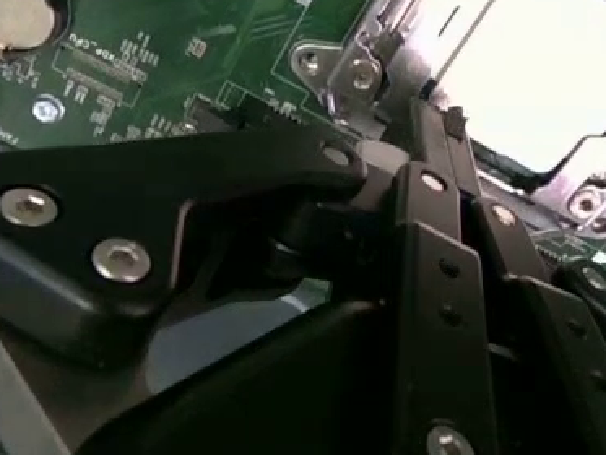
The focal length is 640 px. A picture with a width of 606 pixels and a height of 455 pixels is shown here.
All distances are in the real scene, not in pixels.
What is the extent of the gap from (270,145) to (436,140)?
0.045 metres

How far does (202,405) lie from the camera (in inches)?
2.68

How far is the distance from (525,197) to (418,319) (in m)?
0.101

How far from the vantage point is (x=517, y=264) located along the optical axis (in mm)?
107

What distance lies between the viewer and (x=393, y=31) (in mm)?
145

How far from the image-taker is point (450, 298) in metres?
0.085

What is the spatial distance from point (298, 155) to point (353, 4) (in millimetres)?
60

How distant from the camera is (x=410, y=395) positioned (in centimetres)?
6.8

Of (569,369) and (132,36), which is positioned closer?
(569,369)

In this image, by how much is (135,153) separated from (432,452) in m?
0.056

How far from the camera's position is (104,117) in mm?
174

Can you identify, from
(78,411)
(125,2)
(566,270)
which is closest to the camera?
(78,411)

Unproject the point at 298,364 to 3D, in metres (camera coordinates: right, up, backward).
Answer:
(0.000, -0.016, -0.077)

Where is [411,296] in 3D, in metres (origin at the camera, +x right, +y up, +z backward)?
(0.014, -0.009, -0.083)

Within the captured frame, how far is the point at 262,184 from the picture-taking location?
3.82 inches

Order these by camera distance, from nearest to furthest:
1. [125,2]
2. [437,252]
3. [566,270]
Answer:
[437,252] < [566,270] < [125,2]

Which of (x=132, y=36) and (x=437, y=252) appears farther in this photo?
(x=132, y=36)

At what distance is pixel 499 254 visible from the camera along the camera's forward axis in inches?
4.24

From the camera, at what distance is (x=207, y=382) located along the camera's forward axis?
71 millimetres

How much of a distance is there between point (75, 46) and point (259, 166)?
0.288 feet

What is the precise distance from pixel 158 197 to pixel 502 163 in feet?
0.349

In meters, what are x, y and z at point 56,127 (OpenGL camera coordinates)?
(-0.065, 0.027, -0.177)

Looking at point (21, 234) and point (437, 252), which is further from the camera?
point (437, 252)
